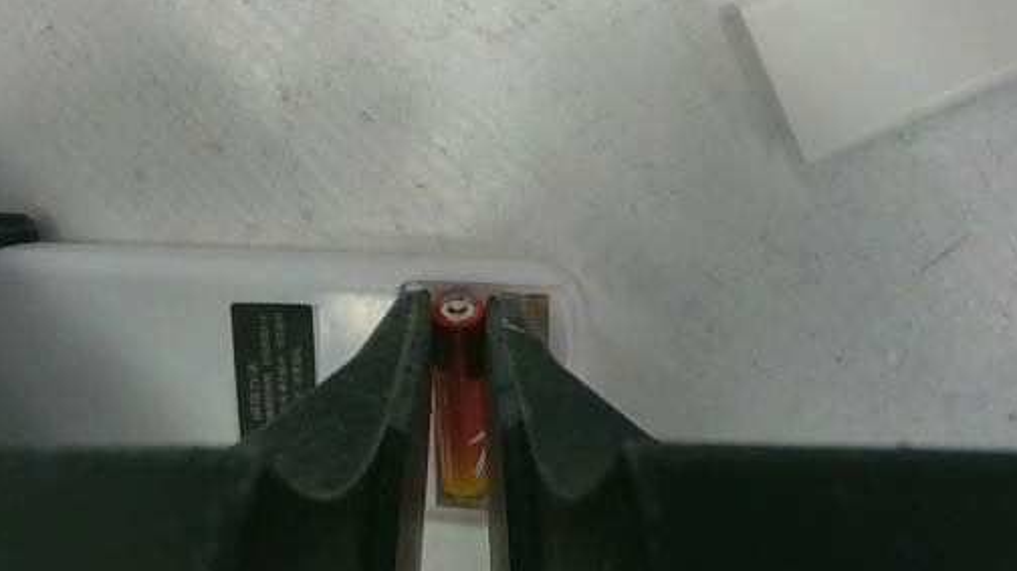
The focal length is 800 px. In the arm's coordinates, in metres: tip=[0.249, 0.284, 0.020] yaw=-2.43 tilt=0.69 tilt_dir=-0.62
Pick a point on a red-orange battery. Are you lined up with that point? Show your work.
Red-orange battery: pixel (461, 311)
Where the gripper would land, going straight down: (456, 317)
Gap right in the image ≈ 0.003 m
Gap up in the image ≈ 0.004 m
Image right, in the arm's axes = (cos(yaw), sin(yaw)) = (cos(-2.43), sin(-2.43)) = (-0.757, -0.653)
Image up, in the arm's axes = (-sin(yaw), cos(yaw)) = (0.653, -0.757)
Move = gap right × image right + gap up × image up = 0.003 × (-0.757, -0.653) + 0.004 × (0.653, -0.757) = (0.000, -0.005) m
Goal = tip + move = (0.249, 0.284) + (0.000, -0.005) = (0.249, 0.279) m
Length of the move = √(0.000² + (-0.005)²) = 0.005 m
Lined up (within 0.02 m)? 0.005 < 0.02, so yes
